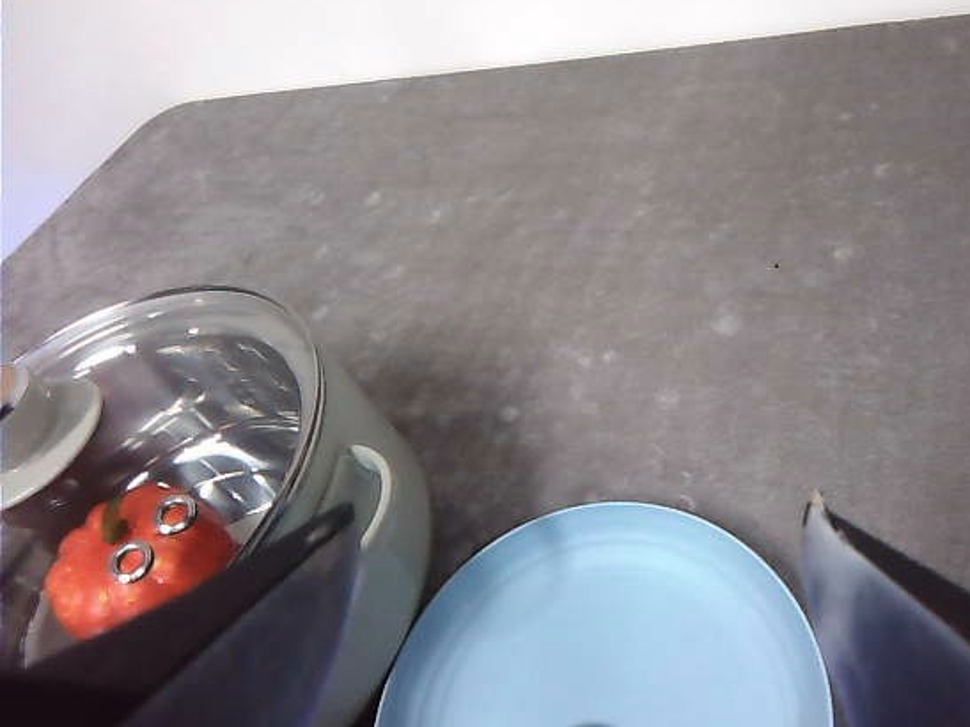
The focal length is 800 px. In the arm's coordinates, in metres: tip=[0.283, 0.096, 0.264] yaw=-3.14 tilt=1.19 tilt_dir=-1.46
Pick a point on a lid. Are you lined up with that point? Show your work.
Lid: at (174, 398)
Going straight down, the gripper lands: below the picture
Gap right in the picture ≈ -0.264 m
Gap up in the picture ≈ 0.223 m
Picture right, in the arm's axes = (cos(yaw), sin(yaw)) = (cos(-3.14), sin(-3.14)) = (-1.000, -0.002)
Picture up, in the arm's axes = (-sin(yaw), cos(yaw)) = (0.002, -1.000)
Move = gap right * picture right + gap up * picture up = -0.264 * (-1.000, -0.002) + 0.223 * (0.002, -1.000) = (0.264, -0.222) m
New position = tip + move = (0.283, 0.096) + (0.264, -0.222) = (0.547, -0.126) m
Distance to move = sqrt(0.264^2 + (-0.222)^2) = 0.345 m
Lined up (within 0.02 m)? 0.345 >= 0.02, so no
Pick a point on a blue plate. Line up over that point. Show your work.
Blue plate: at (628, 621)
Going straight down, the gripper lands: below the picture
Gap right in the picture ≈ -0.034 m
Gap up in the picture ≈ 0.114 m
Picture right, in the arm's axes = (cos(yaw), sin(yaw)) = (cos(-3.14), sin(-3.14)) = (-1.000, -0.002)
Picture up, in the arm's axes = (-sin(yaw), cos(yaw)) = (0.002, -1.000)
Move = gap right * picture right + gap up * picture up = -0.034 * (-1.000, -0.002) + 0.114 * (0.002, -1.000) = (0.034, -0.114) m
New position = tip + move = (0.283, 0.096) + (0.034, -0.114) = (0.317, -0.018) m
Distance to move = sqrt(0.034^2 + (-0.114)^2) = 0.119 m
Lined up to begin with (within 0.02 m)? 0.119 >= 0.02, so no
